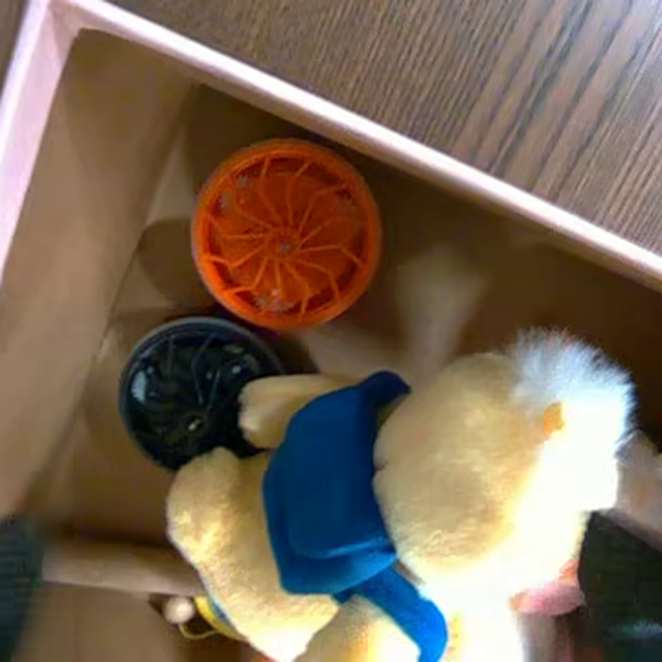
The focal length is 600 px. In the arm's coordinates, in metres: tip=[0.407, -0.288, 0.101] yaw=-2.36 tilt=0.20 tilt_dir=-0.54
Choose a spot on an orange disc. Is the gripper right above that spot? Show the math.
Orange disc: pixel (285, 232)
Going straight down, the gripper lands at: (317, 425)
Offset right in the image ≈ -0.011 m
Offset up in the image ≈ 0.040 m
Image right, in the arm's axes = (cos(yaw), sin(yaw)) = (cos(-2.36), sin(-2.36)) = (-0.710, -0.704)
Image up, in the arm's axes = (-sin(yaw), cos(yaw)) = (0.704, -0.710)
Move = offset right × image right + offset up × image up = -0.011 × (-0.710, -0.704) + 0.040 × (0.704, -0.710) = (0.036, -0.021) m
New position = tip + move = (0.407, -0.288) + (0.036, -0.021) = (0.443, -0.309) m
Distance to move = √(0.036² + (-0.021)²) = 0.042 m
Lined up (within 0.02 m)? 0.042 ≥ 0.02, so no
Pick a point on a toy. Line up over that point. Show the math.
Toy: pixel (365, 539)
Going straight down, the gripper lands at: (317, 425)
Offset right in the image ≈ 0.011 m
Offset up in the image ≈ -0.018 m
Image right, in the arm's axes = (cos(yaw), sin(yaw)) = (cos(-2.36), sin(-2.36)) = (-0.710, -0.704)
Image up, in the arm's axes = (-sin(yaw), cos(yaw)) = (0.704, -0.710)
Move = offset right × image right + offset up × image up = 0.011 × (-0.710, -0.704) + (-0.018) × (0.704, -0.710) = (-0.020, 0.005) m
New position = tip + move = (0.407, -0.288) + (-0.020, 0.005) = (0.387, -0.283) m
Distance to move = √((-0.020)² + 0.005²) = 0.021 m
Lined up to begin with (within 0.02 m)? 0.021 ≥ 0.02, so no
